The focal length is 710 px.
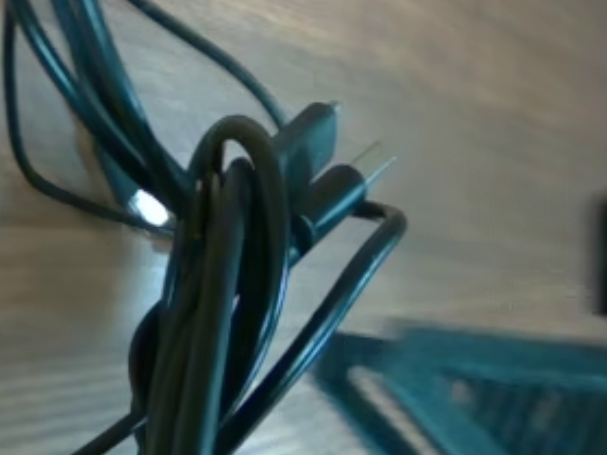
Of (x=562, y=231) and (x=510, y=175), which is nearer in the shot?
(x=510, y=175)

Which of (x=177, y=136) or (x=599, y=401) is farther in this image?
(x=177, y=136)

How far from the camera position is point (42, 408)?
0.712ft

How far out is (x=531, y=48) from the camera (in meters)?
0.499

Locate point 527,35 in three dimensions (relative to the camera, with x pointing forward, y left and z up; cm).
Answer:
(49.2, -13.9, 12.1)

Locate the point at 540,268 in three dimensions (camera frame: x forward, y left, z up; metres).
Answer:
(0.532, -0.163, -0.030)

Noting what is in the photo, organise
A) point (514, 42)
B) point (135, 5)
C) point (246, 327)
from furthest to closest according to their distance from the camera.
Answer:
point (514, 42), point (135, 5), point (246, 327)

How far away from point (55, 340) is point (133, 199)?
0.186ft

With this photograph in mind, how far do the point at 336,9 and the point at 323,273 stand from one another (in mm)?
118

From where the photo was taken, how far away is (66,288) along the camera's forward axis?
0.733 feet

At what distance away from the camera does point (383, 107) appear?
36.6 centimetres

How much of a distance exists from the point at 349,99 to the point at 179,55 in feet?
0.347

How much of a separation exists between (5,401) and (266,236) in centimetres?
14.2

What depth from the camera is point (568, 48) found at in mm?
547

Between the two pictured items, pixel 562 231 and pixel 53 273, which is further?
pixel 562 231

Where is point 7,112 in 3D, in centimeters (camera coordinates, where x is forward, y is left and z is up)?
(20.6, 9.0, 3.6)

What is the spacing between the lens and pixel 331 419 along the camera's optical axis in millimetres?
343

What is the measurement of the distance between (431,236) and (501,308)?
0.348 feet

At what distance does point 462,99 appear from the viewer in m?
0.429

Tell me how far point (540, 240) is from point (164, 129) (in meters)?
0.349

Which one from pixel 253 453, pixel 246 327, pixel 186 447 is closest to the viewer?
pixel 186 447

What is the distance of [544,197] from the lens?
530 millimetres

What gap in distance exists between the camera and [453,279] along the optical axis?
43.3 cm
